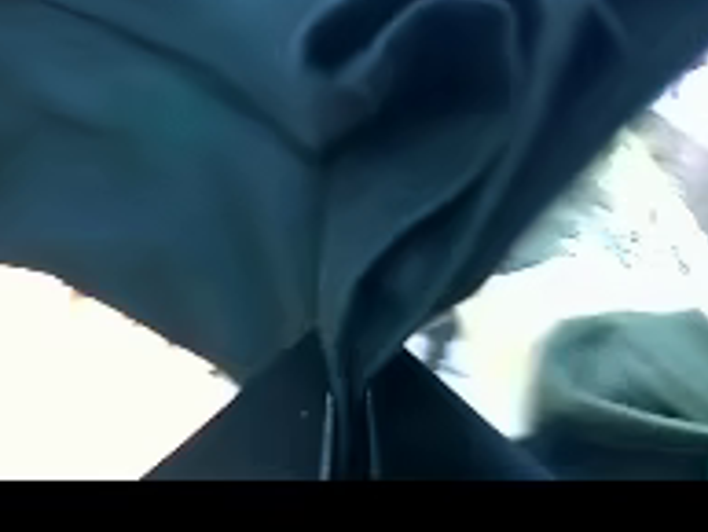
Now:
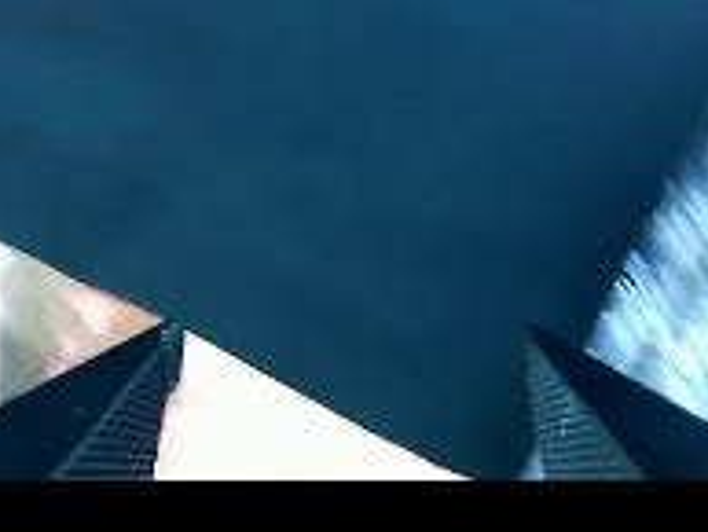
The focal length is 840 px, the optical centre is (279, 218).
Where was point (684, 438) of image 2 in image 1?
on the gripper
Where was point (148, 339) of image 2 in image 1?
on the gripper
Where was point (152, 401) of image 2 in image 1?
on the gripper
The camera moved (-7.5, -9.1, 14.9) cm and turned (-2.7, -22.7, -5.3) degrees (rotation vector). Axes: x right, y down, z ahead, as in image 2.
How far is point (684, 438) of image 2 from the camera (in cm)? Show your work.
In image 1: it moves with the camera, so can't triangulate
Depth ≈ 11.4 cm
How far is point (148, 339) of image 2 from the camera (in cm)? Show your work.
In image 1: it moves with the camera, so can't triangulate
Depth ≈ 15.4 cm
